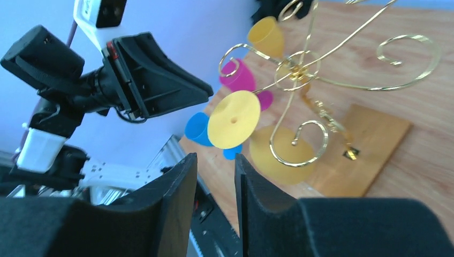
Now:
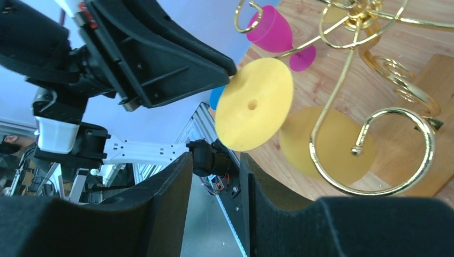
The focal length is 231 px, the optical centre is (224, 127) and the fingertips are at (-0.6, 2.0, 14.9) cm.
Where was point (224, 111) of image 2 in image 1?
[213, 123]
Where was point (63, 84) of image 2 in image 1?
[69, 99]
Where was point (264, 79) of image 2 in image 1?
[241, 104]
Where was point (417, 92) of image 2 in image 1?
[337, 124]
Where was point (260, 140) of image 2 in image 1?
[239, 140]
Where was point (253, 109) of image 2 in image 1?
[234, 122]
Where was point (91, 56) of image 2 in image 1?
[106, 78]
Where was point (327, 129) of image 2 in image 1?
[280, 139]
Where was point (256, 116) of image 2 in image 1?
[235, 127]
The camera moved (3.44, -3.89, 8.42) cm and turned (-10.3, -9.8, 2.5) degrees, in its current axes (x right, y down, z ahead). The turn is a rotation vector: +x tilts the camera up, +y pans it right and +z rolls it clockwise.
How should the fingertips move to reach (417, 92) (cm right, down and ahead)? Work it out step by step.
Same point in image 1: (337, 124)
Lens distortion: small, but the point shifts too little to triangulate reliably
Estimated depth: about 23.6 cm
Right of the camera: about 20.0 cm
Down from the camera: about -3.6 cm
From the fingertips = (right, down, depth) - fingertips = (20.0, -3.6, 23.6) - (-0.6, 2.0, 14.9) = (20.6, -5.6, 8.7) cm
Between the fingers? no
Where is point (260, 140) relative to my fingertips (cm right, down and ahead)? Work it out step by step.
Same point in image 1: (239, 140)
Lens distortion: small
With the camera's turn undone = (239, 140) rotated by (10.3, 9.8, -2.5) degrees = (280, 96)
Disparity in y = 96 - 140 = -44 px
Pixels from centre = 96 - 127 = -31 px
Depth = (focal length * move down - pixels from centre * move ahead) / disparity = (231 * (-3.89) - (-31) * 8.42) / (-44) = (-898.59 - (-261.02)) / (-44) = -637.57 / (-44) = 14.5 cm
Right of the camera = (x - centre x) * depth / focal length = (260 - 224) * 14.5 / 231 = 2.3 cm
Down from the camera = (y - centre y) * depth / focal length = (140 - 127) * 14.5 / 231 = 0.8 cm
From the fingertips = (right, down, depth) - fingertips = (2.3, 0.8, 14.5) - (-0.6, 2.0, 14.9) = (2.9, -1.2, -0.4) cm
Between the fingers? maybe
